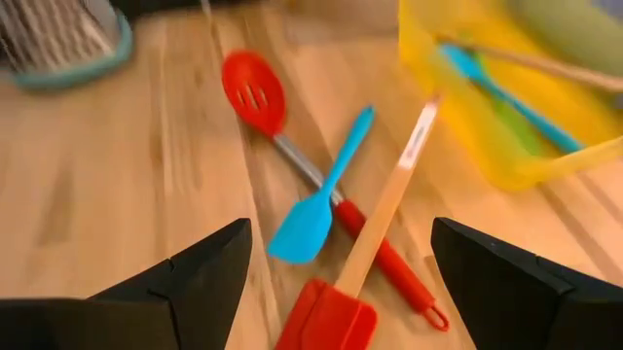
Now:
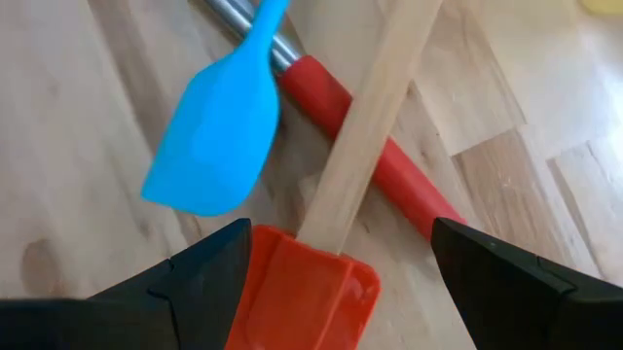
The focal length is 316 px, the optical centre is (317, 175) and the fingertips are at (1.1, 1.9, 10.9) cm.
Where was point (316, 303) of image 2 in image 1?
[341, 323]
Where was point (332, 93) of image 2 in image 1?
[358, 217]
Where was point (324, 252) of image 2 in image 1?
[348, 295]
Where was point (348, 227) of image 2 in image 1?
[362, 283]
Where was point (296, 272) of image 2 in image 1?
[331, 306]
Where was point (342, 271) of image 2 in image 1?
[356, 307]
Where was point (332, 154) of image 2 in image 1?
[355, 243]
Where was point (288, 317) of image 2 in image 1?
[325, 329]
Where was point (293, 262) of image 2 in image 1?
[330, 300]
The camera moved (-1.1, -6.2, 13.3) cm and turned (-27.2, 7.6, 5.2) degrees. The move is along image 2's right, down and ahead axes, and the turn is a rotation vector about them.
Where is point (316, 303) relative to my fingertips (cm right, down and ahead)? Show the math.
In image 1: (341, 323)
Lens distortion: small
Corrected for the turn = (341, 323) rotated by (27.2, -7.6, -5.2) degrees = (304, 163)
Disparity in y = 163 - 303 = -140 px
Pixels from centre = 163 - 175 = -12 px
Depth = (focal length * move down - pixels from centre * move ahead) / disparity = (316 * (-6.2) - (-12) * 13.3) / (-140) = (-1959.2 - (-159.6)) / (-140) = -1799.6 / (-140) = 12.9 cm
Right of the camera = (x - centre x) * depth / focal length = (316 - 317) * 12.9 / 316 = 0.0 cm
Down from the camera = (y - centre y) * depth / focal length = (303 - 175) * 12.9 / 316 = 5.2 cm
Offset = (right, down, depth) - fingertips = (0.0, 5.2, 12.9) - (1.1, 1.9, 10.9) = (-1.1, 3.3, 2.0) cm
Between the fingers? no
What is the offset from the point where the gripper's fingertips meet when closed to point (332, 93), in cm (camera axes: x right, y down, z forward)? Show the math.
In image 1: (358, 217)
Lens distortion: small
Corrected for the turn = (358, 217) rotated by (27.2, -7.6, -5.2) degrees = (313, 60)
Disparity in y = 60 - 93 = -33 px
Pixels from centre = 60 - 175 = -115 px
Depth = (focal length * move down - pixels from centre * move ahead) / disparity = (316 * (-6.2) - (-115) * 13.3) / (-33) = (-1959.2 - (-1529.5)) / (-33) = -429.7 / (-33) = 13.0 cm
Right of the camera = (x - centre x) * depth / focal length = (332 - 317) * 13.0 / 316 = 0.6 cm
Down from the camera = (y - centre y) * depth / focal length = (93 - 175) * 13.0 / 316 = -3.4 cm
Offset = (right, down, depth) - fingertips = (0.6, -3.4, 13.0) - (1.1, 1.9, 10.9) = (-0.5, -5.3, 2.1) cm
Between the fingers? no
